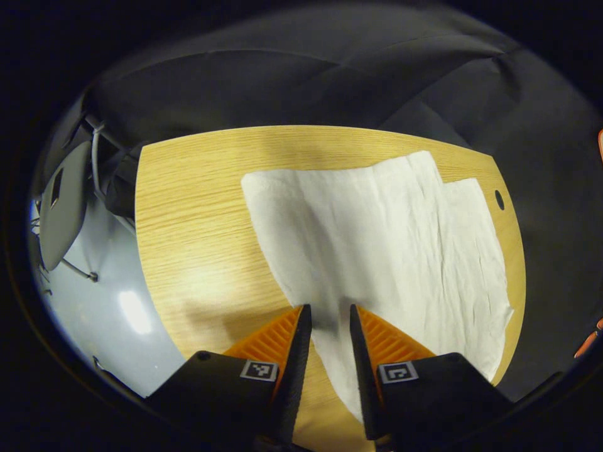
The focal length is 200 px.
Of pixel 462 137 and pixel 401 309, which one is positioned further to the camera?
pixel 462 137

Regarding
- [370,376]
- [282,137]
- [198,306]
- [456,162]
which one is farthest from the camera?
[456,162]

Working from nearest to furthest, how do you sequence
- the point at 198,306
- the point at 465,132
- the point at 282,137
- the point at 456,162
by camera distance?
the point at 198,306, the point at 282,137, the point at 456,162, the point at 465,132

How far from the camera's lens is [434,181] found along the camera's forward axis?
0.22 metres

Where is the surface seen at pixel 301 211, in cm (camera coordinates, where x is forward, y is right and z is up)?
(17.0, 0.0, 1.4)

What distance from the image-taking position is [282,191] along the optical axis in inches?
6.74

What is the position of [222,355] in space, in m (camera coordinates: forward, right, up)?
(0.067, -0.038, -0.064)

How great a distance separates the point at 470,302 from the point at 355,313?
0.705ft

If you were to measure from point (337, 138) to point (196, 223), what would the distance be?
0.17 metres

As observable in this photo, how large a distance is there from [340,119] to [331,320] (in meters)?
0.58

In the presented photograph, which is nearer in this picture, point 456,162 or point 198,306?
point 198,306

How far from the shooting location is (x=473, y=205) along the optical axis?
241 mm

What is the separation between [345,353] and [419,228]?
169 millimetres

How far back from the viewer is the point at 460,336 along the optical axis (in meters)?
0.17

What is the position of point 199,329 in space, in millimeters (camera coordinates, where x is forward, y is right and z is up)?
(130, -88, -94)

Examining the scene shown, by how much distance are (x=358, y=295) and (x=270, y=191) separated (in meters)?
0.13

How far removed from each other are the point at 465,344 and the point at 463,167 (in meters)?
0.34

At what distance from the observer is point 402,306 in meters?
0.17

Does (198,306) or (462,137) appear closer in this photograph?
(198,306)

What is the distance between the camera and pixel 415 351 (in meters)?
0.07

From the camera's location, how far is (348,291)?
161mm

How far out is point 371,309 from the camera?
16.0 cm

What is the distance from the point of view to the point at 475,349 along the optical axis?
0.16m
